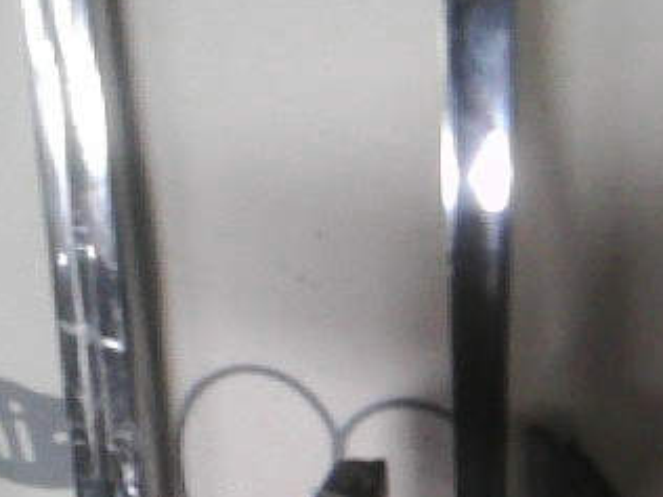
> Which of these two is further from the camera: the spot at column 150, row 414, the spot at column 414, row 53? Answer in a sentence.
The spot at column 150, row 414 is more distant.
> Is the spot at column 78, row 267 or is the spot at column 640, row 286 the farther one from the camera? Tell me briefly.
The spot at column 78, row 267, I'd say.
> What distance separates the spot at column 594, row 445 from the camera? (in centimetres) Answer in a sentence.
It's roughly 12.3cm from the lens.
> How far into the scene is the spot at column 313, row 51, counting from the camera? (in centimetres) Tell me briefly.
Somewhere near 11.9cm.
